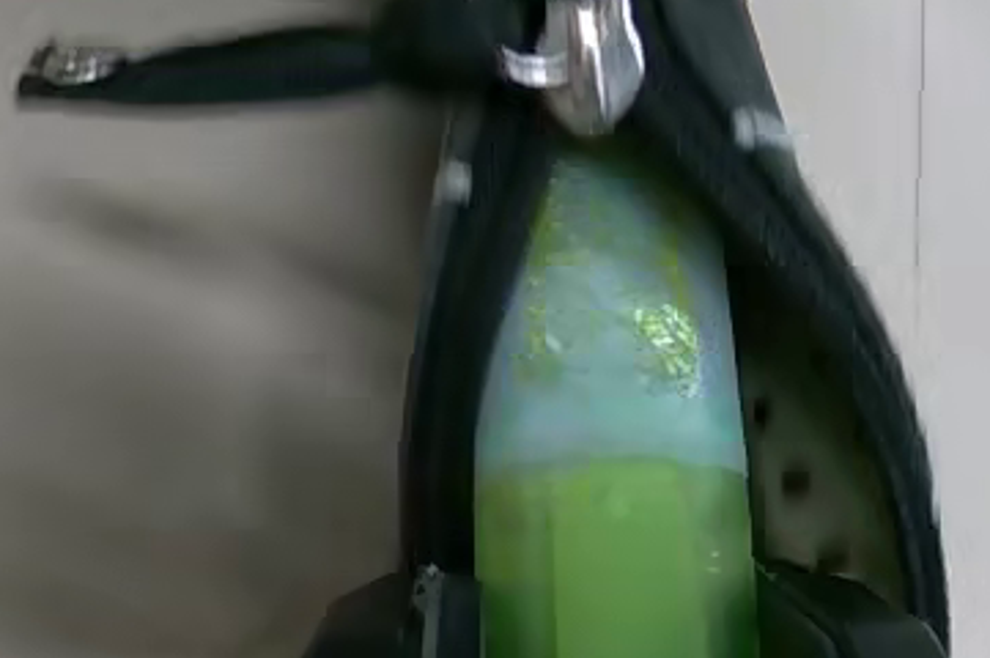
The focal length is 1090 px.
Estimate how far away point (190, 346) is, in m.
0.159
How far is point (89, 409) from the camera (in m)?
0.149
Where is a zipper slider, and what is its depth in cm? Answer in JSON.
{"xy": [590, 61], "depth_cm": 10.1}
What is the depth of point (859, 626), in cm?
7.9
